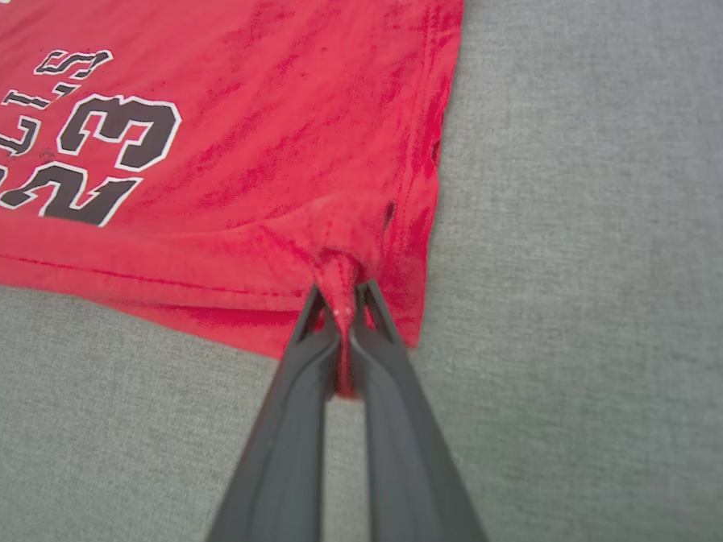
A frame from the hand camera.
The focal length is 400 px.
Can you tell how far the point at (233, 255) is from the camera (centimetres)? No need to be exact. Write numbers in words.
Sixteen centimetres
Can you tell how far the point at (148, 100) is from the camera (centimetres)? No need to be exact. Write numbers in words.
Twenty-one centimetres
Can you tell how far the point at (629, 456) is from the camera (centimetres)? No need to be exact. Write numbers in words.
Thirteen centimetres
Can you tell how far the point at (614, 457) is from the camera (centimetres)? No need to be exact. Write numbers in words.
Thirteen centimetres
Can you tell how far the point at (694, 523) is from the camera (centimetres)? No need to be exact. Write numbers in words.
Twelve centimetres
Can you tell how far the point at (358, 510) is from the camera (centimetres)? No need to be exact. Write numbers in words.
Fourteen centimetres
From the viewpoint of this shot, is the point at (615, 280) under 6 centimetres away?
No
